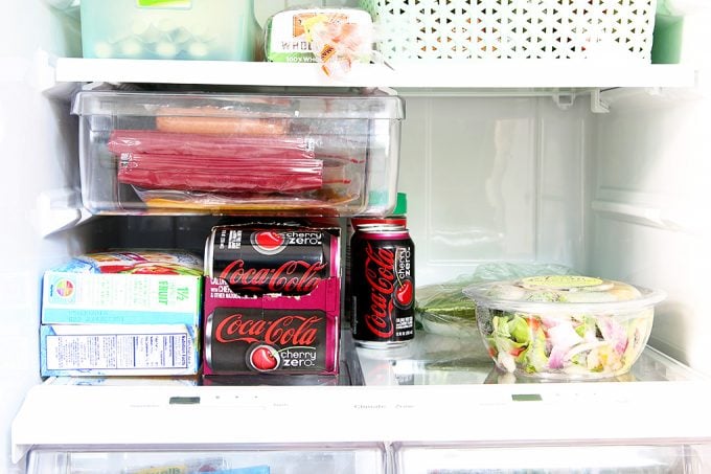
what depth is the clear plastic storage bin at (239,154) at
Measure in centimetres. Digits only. 114.1
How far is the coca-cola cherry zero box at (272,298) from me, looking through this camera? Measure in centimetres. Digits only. 115.5
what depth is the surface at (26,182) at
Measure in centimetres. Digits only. 109.9
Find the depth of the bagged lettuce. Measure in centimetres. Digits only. 132.4
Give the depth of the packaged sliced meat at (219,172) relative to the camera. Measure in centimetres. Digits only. 114.3
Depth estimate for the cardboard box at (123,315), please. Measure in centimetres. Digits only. 114.0
